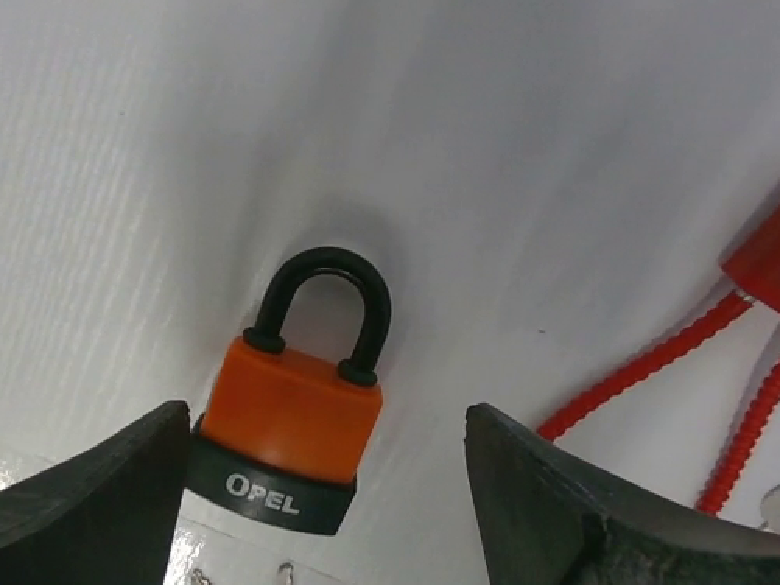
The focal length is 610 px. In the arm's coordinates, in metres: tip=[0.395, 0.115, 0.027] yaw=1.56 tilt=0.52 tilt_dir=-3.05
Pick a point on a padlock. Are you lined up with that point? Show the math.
Padlock: pixel (284, 430)
Spot straight below the gripper: (326, 413)
Gap right in the picture ~ -0.011 m
Gap up in the picture ~ -0.004 m
Picture right, in the arm's axes = (cos(yaw), sin(yaw)) = (cos(1.56), sin(1.56)) = (0.011, 1.000)
Picture up, in the arm's axes = (-sin(yaw), cos(yaw)) = (-1.000, 0.011)
Move = gap right * picture right + gap up * picture up = -0.011 * (0.011, 1.000) + (-0.004) * (-1.000, 0.011) = (0.004, -0.011) m
Goal = tip + move = (0.395, 0.115) + (0.004, -0.011) = (0.399, 0.104) m
Length of the move = sqrt(0.004**2 + (-0.011)**2) = 0.012 m
Lined up (within 0.02 m)? 0.012 < 0.02, so yes
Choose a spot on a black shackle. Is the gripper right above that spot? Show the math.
Black shackle: pixel (321, 262)
Spot straight below the gripper: (326, 413)
Gap right in the picture ~ -0.001 m
Gap up in the picture ~ 0.036 m
Picture right, in the arm's axes = (cos(yaw), sin(yaw)) = (cos(1.56), sin(1.56)) = (0.011, 1.000)
Picture up, in the arm's axes = (-sin(yaw), cos(yaw)) = (-1.000, 0.011)
Move = gap right * picture right + gap up * picture up = -0.001 * (0.011, 1.000) + 0.036 * (-1.000, 0.011) = (-0.036, -0.001) m
Goal = tip + move = (0.395, 0.115) + (-0.036, -0.001) = (0.359, 0.114) m
Length of the move = sqrt((-0.036)**2 + (-0.001)**2) = 0.036 m
Lined up (within 0.02 m)? 0.036 >= 0.02, so no
